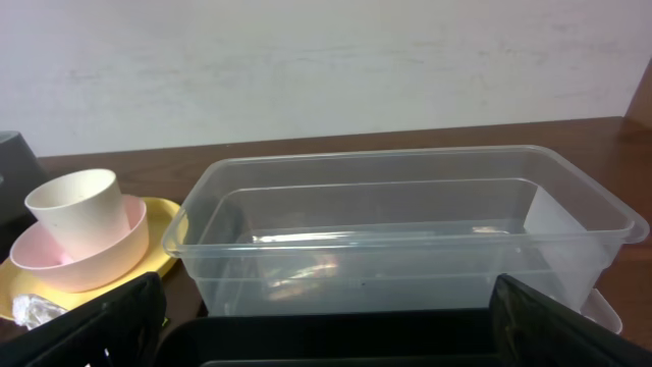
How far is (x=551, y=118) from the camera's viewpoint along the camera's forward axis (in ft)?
2.091

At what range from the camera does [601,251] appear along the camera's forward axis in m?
0.212

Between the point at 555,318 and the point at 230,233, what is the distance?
0.991 feet

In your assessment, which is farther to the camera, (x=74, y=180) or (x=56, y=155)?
(x=56, y=155)

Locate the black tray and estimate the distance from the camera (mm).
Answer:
(336,346), 240 mm

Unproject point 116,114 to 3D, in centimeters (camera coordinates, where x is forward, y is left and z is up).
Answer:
(60.2, 37.9, 12.4)

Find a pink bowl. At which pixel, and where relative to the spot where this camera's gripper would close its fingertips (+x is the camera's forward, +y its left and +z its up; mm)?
(97,259), offset (206, 207, -36)

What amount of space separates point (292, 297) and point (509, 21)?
1.884 feet

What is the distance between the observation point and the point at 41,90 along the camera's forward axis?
0.575m

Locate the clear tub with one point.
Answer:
(409,167)

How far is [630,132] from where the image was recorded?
1.891ft

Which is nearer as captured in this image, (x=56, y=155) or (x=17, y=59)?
(x=17, y=59)

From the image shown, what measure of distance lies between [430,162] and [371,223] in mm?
96

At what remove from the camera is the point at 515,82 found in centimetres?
59.9

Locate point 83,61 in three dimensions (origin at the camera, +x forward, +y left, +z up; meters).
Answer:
(0.554, 0.406, 0.204)

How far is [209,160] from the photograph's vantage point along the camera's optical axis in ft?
1.880

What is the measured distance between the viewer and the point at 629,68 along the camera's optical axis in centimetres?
59.5

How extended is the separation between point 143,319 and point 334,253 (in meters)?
0.141

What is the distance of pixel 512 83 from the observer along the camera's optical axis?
60.0cm

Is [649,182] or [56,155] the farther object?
[56,155]
